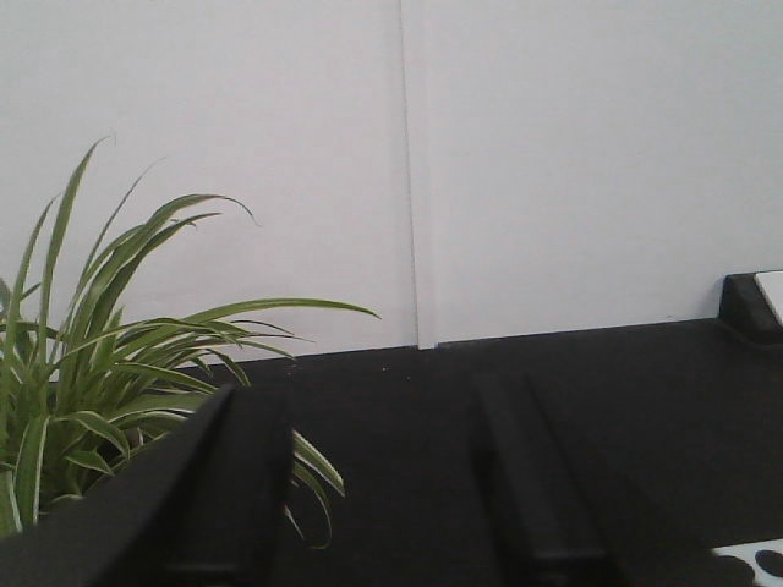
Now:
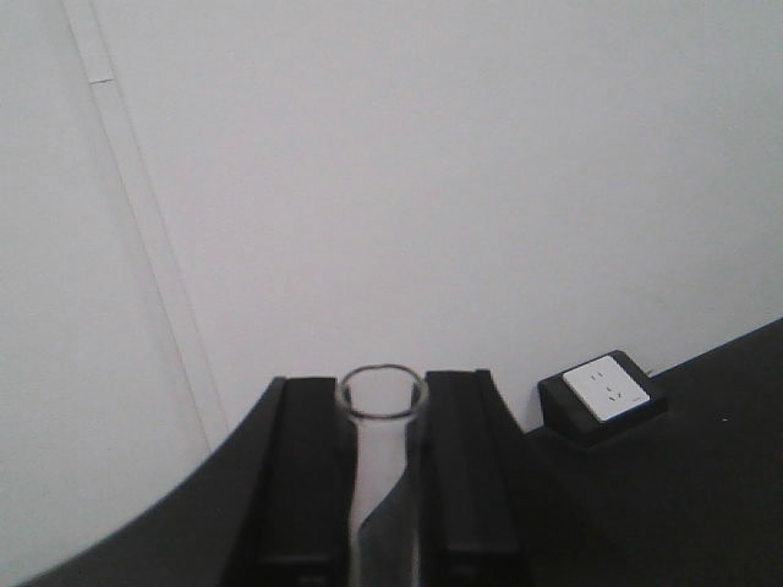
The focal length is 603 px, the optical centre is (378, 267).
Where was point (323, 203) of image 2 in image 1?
[568, 48]
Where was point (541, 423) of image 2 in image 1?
[715, 314]
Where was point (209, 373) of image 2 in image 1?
[428, 183]
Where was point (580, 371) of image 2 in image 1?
[772, 275]
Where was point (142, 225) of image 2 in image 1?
[406, 37]
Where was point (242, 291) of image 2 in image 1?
[473, 117]
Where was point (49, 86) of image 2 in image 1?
out of view
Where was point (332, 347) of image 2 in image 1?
[536, 189]
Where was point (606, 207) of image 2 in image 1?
out of view
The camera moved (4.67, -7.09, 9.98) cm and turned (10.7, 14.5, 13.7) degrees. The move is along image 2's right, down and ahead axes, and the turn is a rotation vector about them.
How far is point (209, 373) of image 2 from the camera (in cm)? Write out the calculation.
In image 1: (428, 183)
Lens distortion: small
Corrected for the turn = (428, 183) rotated by (-10.7, -14.5, -13.7) degrees = (268, 304)
Disparity in y = 304 − 373 = -69 px
Pixels from centre = 304 − 267 = 37 px
Depth = (focal length × move down − pixels from centre × move ahead) ÷ disparity = (603 × (-7.09) − 37 × 9.98) ÷ (-69) = (-4275.27 − 369.26) ÷ (-69) = -4644.53 ÷ (-69) = 67.3 cm
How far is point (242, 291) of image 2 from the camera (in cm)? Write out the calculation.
In image 1: (473, 117)
Lens distortion: small
Corrected for the turn = (473, 117) rotated by (-10.7, -14.5, -13.7) degrees = (296, 233)
Disparity in y = 233 − 291 = -58 px
Pixels from centre = 233 − 267 = -34 px
Depth = (focal length × move down − pixels from centre × move ahead) ÷ disparity = (603 × (-7.09) − (-34) × 9.98) ÷ (-58) = (-4275.27 − (-339.32)) ÷ (-58) = -3935.95 ÷ (-58) = 67.9 cm
